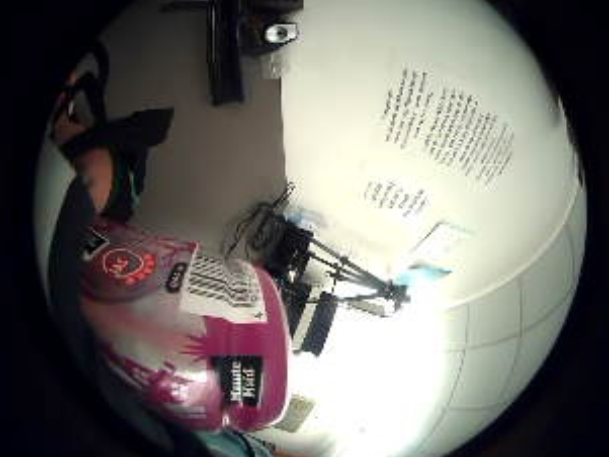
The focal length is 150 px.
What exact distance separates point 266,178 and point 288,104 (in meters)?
0.245

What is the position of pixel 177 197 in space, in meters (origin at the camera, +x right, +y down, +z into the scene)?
(-0.206, -0.046, 0.197)

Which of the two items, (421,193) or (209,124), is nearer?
(209,124)

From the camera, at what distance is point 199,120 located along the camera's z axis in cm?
17.6

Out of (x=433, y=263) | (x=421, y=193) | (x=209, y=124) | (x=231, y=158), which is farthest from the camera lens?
(x=433, y=263)

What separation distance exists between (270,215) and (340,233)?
1.221ft

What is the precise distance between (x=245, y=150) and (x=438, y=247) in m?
0.814

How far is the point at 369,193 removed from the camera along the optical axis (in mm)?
498

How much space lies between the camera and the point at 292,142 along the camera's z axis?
0.467 meters

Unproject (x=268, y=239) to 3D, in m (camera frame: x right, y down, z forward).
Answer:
(-0.145, 0.045, 0.601)

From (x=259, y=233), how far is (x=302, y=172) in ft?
0.889

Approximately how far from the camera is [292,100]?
1.157 ft

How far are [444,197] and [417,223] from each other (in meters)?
0.150

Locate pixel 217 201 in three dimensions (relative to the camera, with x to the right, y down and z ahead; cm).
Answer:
(-18.7, -5.6, 29.8)

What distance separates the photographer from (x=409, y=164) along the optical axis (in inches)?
14.33

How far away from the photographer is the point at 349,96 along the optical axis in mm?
294

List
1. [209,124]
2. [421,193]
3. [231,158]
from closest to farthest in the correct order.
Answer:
[209,124], [231,158], [421,193]

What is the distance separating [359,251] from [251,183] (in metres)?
0.622

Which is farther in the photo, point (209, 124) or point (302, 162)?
point (302, 162)

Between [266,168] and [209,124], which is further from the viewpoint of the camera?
[266,168]

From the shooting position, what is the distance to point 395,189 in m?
0.444

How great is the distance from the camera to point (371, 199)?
51.4 cm

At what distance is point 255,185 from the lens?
16.67 inches
